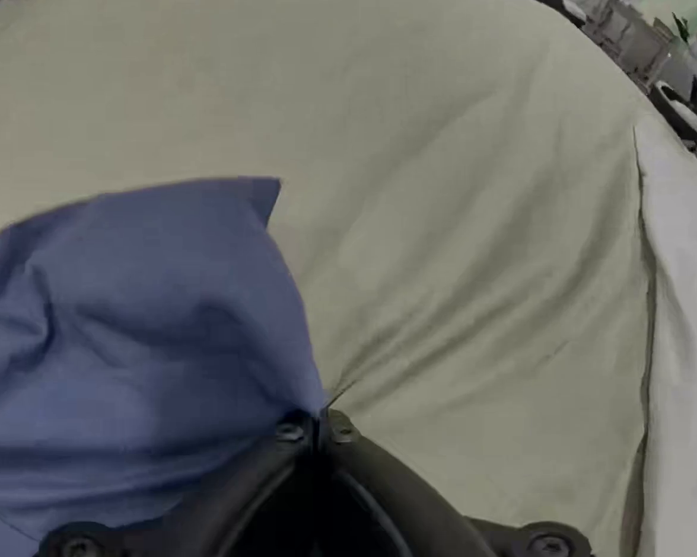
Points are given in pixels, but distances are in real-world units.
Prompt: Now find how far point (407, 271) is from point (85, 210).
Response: Around 142 millimetres.

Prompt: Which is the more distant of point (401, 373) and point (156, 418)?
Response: Point (401, 373).

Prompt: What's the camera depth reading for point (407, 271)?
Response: Around 140 millimetres.

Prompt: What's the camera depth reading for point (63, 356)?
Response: Around 99 millimetres.

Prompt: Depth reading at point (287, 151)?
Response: Around 156 millimetres.

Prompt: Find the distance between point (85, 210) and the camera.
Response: Around 113 millimetres.

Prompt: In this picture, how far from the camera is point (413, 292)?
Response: Around 137 millimetres.

